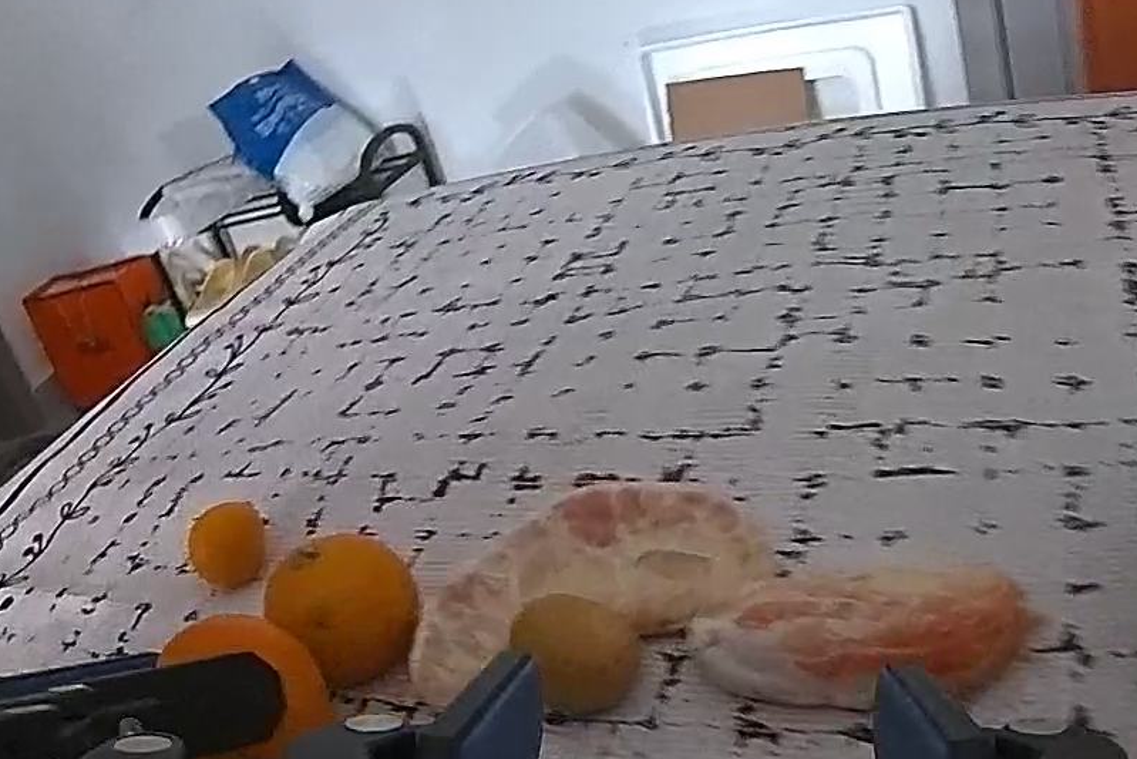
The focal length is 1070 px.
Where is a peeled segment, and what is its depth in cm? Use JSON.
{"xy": [858, 623], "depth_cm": 20.1}
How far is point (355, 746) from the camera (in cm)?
8.9
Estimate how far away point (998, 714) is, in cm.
19.8
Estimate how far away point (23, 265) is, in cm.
236.8
